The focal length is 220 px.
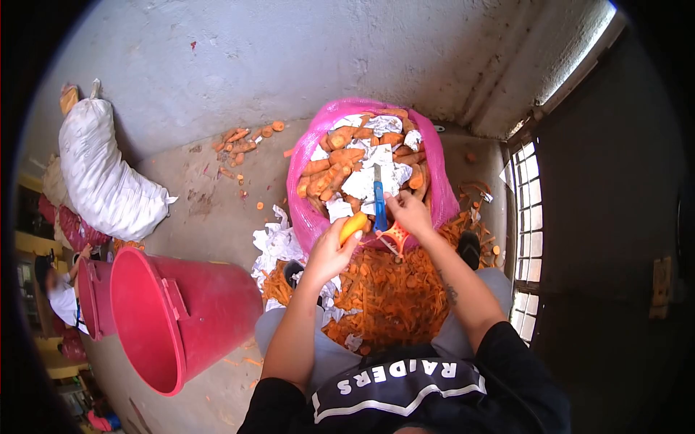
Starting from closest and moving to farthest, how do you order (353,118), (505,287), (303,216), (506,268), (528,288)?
(505,287)
(303,216)
(353,118)
(528,288)
(506,268)

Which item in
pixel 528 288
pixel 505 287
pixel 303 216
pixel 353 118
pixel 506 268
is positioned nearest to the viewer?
pixel 505 287

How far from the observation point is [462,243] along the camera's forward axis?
785mm

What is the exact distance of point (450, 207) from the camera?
523 mm

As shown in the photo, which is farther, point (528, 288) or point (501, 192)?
point (501, 192)

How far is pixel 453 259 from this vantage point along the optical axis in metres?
0.371

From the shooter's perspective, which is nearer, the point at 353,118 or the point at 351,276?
the point at 353,118

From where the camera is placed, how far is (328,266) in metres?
0.355

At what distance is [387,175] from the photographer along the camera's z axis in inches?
22.64

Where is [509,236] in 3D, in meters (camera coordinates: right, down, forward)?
(0.678, 0.041, 0.809)

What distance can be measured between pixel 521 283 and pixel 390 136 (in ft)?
2.394

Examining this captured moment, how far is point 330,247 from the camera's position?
0.364 meters

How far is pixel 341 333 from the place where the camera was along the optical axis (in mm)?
782

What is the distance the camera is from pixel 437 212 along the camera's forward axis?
52.1 centimetres

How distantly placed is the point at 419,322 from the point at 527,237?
56.6cm

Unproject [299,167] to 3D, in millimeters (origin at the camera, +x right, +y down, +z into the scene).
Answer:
(-148, -157, 553)

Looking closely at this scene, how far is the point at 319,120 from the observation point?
0.587 metres

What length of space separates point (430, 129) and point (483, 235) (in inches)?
20.10

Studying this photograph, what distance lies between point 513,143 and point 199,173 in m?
1.614

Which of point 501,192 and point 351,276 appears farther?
point 501,192

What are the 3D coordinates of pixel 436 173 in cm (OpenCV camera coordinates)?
(20.4, -13.8, 52.8)

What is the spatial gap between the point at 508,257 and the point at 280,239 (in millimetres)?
964

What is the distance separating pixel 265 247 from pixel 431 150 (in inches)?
28.10
